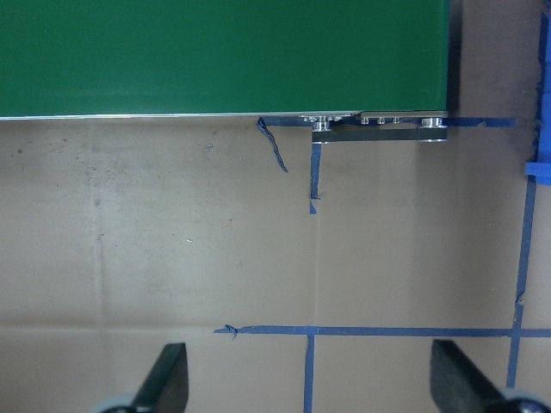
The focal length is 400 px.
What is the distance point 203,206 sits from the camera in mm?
449

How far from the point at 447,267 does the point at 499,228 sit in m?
0.072

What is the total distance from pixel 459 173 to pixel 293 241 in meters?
0.197

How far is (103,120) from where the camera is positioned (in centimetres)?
43.8

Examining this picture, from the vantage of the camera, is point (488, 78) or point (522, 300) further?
point (522, 300)

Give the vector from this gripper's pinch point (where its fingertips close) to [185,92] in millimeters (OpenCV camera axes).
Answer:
(-95, -161, 203)

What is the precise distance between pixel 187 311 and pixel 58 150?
23.2 cm

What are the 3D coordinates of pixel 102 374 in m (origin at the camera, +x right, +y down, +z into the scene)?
(-0.209, 0.202, 0.480)

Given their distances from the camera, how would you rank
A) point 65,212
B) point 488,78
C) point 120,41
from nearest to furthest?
point 120,41 < point 488,78 < point 65,212

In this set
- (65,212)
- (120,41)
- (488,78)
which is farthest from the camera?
(65,212)

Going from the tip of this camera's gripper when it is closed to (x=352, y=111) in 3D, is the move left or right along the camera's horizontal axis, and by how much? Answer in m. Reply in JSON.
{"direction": "right", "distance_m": 0.056}

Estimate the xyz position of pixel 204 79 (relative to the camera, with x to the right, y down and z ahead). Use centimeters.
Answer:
(-6.6, -11.5, 36.1)

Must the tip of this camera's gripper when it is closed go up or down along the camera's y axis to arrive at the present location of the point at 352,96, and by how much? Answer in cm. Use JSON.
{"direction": "up", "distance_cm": 15.6}

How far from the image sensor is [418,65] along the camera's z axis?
357 millimetres

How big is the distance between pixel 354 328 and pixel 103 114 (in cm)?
35.0

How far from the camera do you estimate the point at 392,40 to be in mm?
356

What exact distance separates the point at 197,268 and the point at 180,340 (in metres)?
0.090

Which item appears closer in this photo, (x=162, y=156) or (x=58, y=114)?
(x=58, y=114)

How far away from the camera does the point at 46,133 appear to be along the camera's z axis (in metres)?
0.441

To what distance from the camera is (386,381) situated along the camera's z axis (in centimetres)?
47.4

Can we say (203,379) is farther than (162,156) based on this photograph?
Yes

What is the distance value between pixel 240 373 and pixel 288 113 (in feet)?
1.017

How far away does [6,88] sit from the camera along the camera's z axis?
1.203 feet

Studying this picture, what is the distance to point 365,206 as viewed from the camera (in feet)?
1.462

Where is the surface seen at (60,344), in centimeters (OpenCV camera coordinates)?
(-25.8, 16.5, 47.5)

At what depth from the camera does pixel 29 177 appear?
17.64 inches

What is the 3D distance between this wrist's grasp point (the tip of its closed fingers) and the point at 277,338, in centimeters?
32.4
